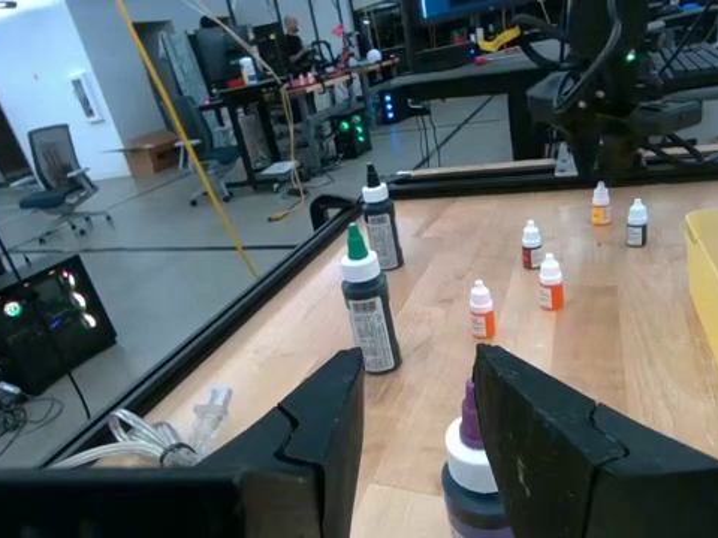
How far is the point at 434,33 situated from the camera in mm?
1192

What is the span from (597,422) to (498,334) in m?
0.349

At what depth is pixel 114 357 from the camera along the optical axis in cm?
220.6

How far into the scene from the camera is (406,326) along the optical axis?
44.2cm

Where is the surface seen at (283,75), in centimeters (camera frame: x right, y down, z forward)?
(-58.1, -149.1, 374.5)

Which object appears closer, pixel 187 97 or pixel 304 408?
pixel 304 408

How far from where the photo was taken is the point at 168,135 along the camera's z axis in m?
5.511

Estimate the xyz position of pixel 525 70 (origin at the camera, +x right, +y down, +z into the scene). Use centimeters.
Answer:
(35.5, -42.1, 102.0)

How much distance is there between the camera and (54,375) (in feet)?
7.095

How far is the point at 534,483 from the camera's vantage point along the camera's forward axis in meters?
0.074

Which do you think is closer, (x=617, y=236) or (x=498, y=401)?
(x=498, y=401)

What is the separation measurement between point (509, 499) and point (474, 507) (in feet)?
0.465

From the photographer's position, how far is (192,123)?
184.85 inches

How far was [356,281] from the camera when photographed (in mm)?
354

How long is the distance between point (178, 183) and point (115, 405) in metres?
5.293

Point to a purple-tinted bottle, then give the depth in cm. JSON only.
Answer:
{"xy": [467, 449], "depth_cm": 21.2}

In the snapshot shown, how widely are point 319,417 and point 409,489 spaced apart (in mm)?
239

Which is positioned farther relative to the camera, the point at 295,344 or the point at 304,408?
the point at 295,344
